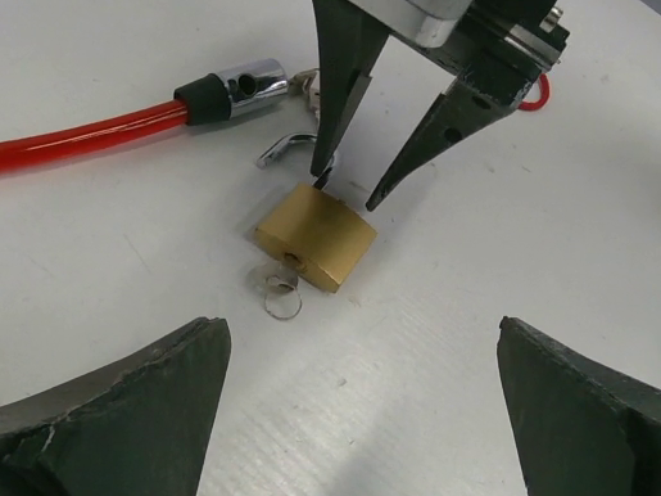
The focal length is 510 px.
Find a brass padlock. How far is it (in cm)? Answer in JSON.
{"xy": [312, 231], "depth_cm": 23.9}
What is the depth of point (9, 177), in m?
0.222
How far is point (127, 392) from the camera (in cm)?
8.9
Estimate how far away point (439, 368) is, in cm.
24.2
